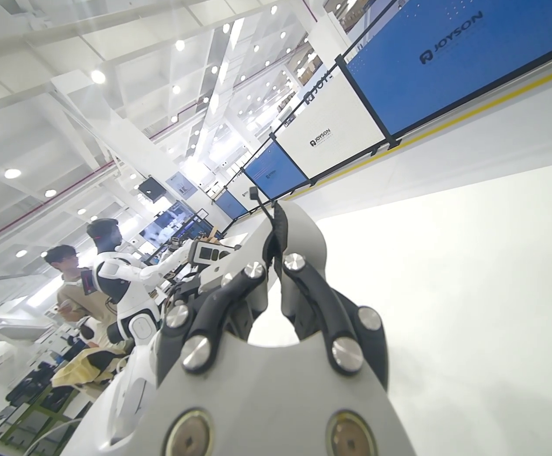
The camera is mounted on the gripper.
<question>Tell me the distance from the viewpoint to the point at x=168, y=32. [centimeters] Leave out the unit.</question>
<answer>486.3</answer>
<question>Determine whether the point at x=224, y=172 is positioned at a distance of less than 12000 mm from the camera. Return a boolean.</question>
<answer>True</answer>
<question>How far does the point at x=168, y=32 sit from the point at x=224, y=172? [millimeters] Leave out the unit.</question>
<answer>3780</answer>
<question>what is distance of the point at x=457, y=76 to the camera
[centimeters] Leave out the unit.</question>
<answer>156.1</answer>
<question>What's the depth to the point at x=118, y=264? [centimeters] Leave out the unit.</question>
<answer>141.2</answer>
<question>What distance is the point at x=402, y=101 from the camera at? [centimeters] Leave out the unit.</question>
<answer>188.2</answer>
